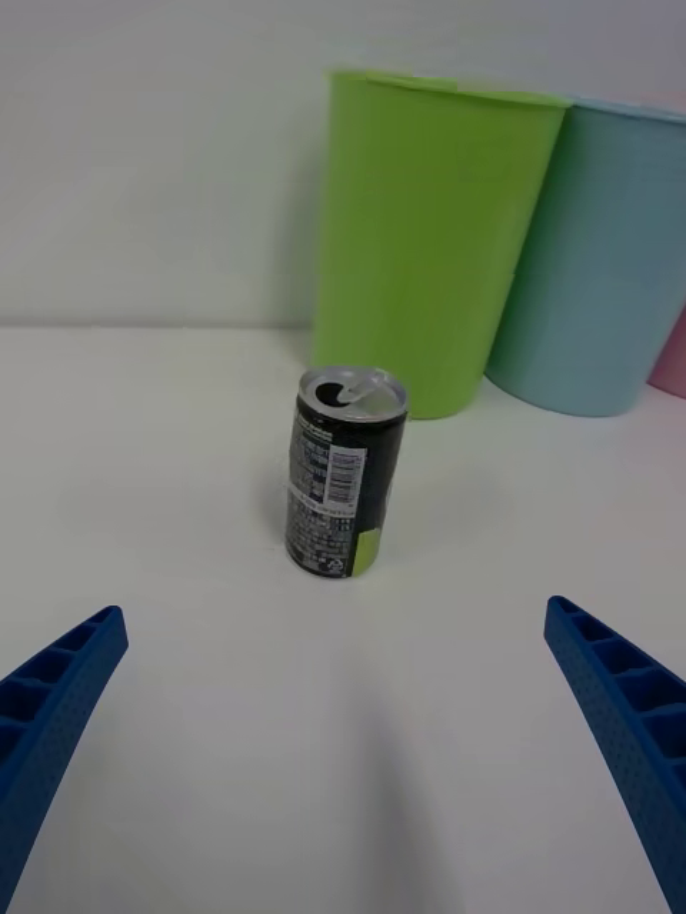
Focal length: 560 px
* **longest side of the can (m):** 0.110
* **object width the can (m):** 0.051
